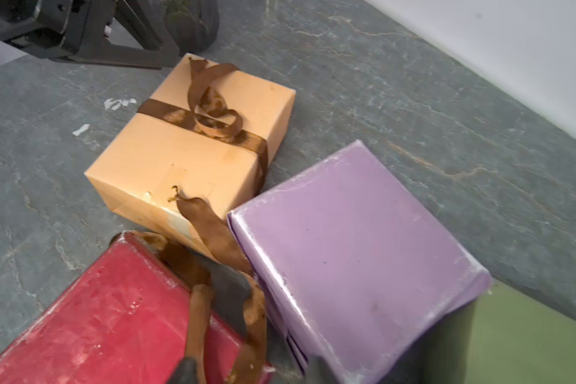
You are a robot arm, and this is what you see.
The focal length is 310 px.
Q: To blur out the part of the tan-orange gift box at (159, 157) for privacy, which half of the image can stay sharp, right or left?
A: right
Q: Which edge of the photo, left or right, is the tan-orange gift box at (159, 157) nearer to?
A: left
